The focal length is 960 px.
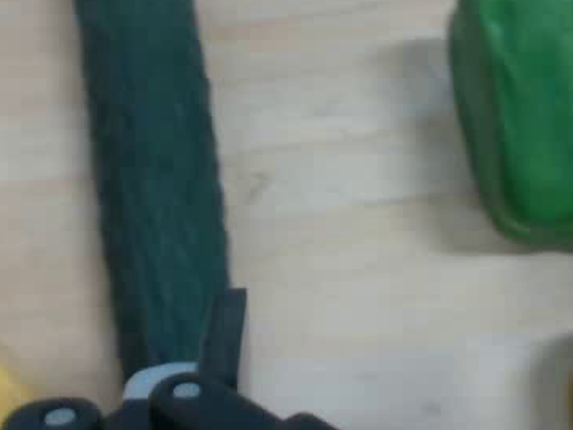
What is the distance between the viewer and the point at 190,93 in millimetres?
279

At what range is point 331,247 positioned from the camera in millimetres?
293

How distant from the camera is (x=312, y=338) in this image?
28.3cm

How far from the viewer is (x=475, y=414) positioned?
0.898ft

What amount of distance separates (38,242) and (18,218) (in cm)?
1.1

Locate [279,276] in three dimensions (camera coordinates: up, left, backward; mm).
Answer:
(-19, 2, -290)

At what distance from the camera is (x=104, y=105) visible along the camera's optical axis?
0.279m

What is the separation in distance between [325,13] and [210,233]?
9.6cm

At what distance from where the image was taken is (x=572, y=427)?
27.1 centimetres

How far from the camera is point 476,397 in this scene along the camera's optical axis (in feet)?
0.903

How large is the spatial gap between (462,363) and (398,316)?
2.3 cm

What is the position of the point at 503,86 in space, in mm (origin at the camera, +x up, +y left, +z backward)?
(35, -59, -260)

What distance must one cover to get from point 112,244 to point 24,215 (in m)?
0.040

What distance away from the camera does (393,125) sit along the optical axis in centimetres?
30.7

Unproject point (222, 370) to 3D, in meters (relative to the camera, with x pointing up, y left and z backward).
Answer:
(-0.024, 0.010, -0.147)

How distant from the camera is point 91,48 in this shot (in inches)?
11.29

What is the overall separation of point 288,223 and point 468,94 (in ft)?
0.219
